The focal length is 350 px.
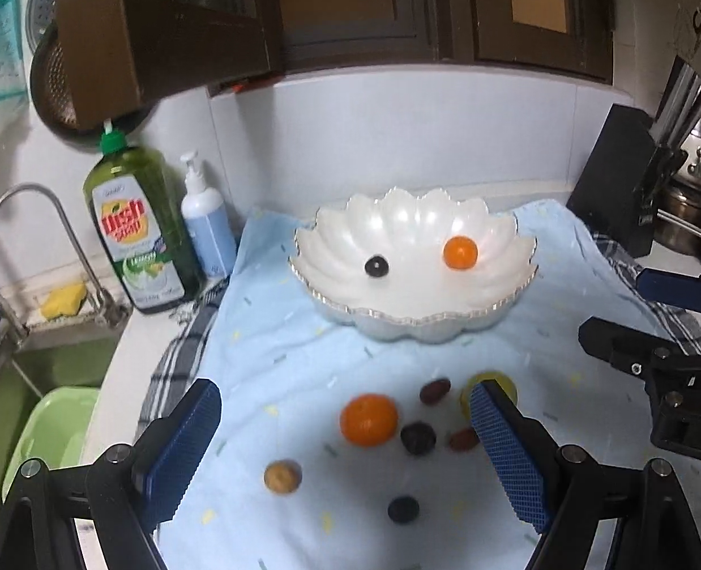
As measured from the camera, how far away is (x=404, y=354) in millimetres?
336

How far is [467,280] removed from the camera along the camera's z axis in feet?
1.342

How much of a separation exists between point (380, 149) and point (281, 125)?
14.4cm

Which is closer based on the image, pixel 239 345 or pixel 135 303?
pixel 239 345

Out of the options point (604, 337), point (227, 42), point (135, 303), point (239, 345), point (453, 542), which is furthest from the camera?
point (135, 303)

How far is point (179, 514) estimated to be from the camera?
20.8cm

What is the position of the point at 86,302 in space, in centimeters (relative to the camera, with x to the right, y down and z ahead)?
(-45.4, 3.0, 47.2)

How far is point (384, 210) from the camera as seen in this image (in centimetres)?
49.5

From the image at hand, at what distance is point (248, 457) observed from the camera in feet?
0.838

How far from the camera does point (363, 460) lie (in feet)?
0.823

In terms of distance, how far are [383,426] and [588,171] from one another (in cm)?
52.1

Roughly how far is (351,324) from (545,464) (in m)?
0.308

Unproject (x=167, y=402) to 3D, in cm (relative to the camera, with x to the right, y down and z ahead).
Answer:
(-18.6, 12.0, 30.5)

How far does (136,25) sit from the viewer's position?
0.413 feet

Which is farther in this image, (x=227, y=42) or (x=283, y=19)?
(x=283, y=19)

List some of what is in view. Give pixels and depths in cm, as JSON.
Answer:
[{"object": "blue towel", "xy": [293, 356], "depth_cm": 34.2}]

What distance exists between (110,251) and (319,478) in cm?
35.9

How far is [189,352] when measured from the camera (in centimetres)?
35.4
